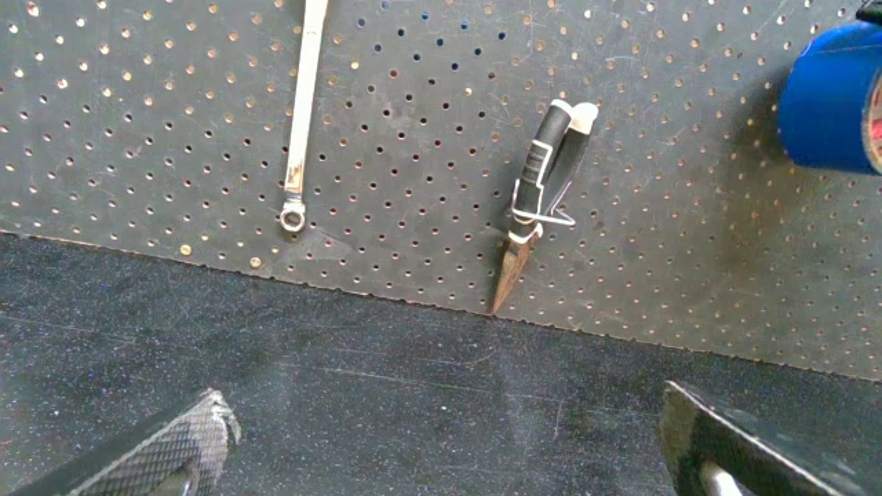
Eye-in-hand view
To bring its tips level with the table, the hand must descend 15 cm.
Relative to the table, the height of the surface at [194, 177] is 7 cm.
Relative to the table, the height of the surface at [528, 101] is 17 cm.
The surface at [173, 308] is 0 cm above the table.
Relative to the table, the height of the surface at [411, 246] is 5 cm.
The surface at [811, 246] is 12 cm above the table.
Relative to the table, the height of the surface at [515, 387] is 0 cm.
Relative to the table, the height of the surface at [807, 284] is 8 cm.
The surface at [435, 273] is 3 cm above the table.
